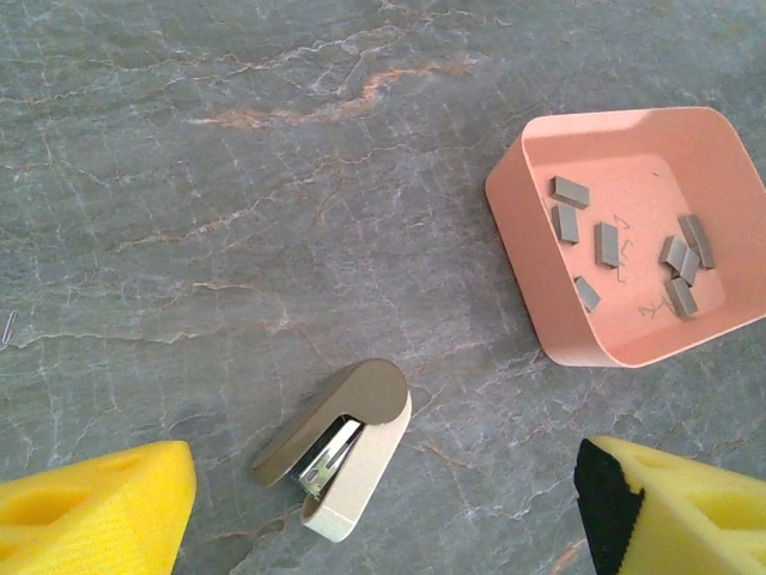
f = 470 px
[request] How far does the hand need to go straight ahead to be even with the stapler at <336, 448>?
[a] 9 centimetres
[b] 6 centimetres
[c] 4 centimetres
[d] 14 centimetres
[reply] b
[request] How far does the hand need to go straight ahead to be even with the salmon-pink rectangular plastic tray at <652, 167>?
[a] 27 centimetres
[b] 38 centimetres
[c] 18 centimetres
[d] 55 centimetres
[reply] a
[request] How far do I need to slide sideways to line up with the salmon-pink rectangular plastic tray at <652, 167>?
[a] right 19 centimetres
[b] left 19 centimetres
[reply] a
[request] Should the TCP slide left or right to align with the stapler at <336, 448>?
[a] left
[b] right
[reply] a
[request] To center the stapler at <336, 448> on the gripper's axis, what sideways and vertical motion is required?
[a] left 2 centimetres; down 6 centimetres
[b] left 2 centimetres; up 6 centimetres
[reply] a
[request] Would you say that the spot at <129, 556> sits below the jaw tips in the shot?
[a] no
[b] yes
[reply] b
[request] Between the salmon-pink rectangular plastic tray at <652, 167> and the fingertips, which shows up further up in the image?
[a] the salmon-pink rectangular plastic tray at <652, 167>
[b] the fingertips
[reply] a
